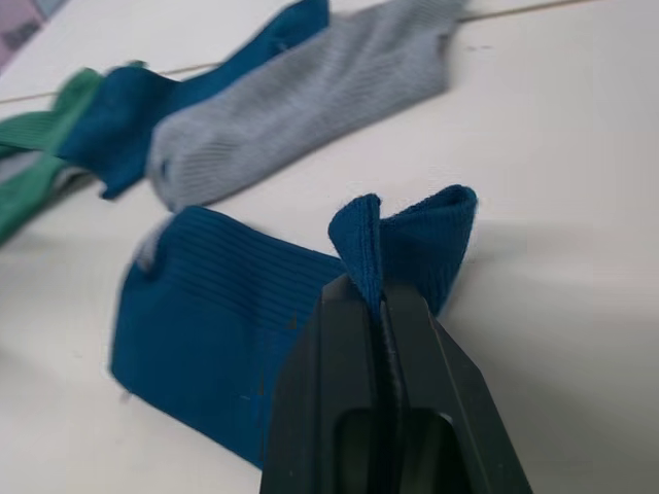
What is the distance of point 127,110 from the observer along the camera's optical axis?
0.27 m

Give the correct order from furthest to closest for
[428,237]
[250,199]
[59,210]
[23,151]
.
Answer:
[23,151] → [59,210] → [250,199] → [428,237]

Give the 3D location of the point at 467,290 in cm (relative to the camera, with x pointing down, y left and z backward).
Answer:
(1.5, -4.4, -12.9)

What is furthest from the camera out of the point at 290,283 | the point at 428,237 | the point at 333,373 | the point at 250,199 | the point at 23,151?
the point at 23,151

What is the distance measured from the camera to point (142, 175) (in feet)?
0.86

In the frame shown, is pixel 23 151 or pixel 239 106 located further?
pixel 23 151

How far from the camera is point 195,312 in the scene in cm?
15.6

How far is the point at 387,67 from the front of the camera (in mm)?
191

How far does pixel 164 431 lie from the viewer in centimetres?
15.1

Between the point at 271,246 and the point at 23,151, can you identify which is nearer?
the point at 271,246

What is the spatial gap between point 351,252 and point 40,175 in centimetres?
31.4

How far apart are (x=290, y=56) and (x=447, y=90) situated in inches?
3.78

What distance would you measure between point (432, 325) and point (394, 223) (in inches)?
1.36

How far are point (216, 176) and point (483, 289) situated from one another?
145 millimetres

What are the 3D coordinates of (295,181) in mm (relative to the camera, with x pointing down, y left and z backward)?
(-30, 17, -194)

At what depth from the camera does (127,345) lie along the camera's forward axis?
0.551ft

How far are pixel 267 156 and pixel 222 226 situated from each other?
0.181 feet

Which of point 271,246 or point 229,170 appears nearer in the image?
point 271,246

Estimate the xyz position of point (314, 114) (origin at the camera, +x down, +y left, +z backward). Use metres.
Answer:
(-0.065, 0.008, -0.201)

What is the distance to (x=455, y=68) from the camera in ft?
0.60

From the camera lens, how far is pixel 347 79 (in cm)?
20.2

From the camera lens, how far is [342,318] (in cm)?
7.2

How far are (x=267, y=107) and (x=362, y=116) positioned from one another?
6.4 centimetres
